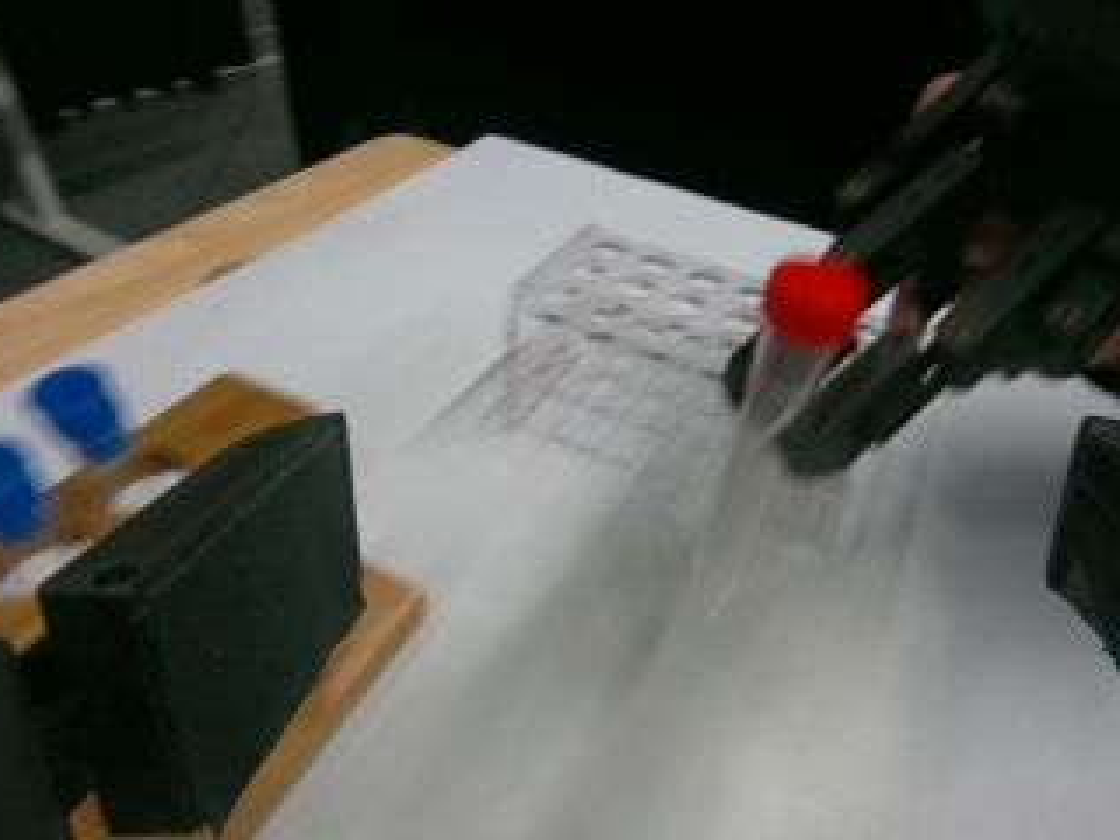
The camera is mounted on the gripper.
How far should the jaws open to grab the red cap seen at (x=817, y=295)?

approximately 2.1 cm

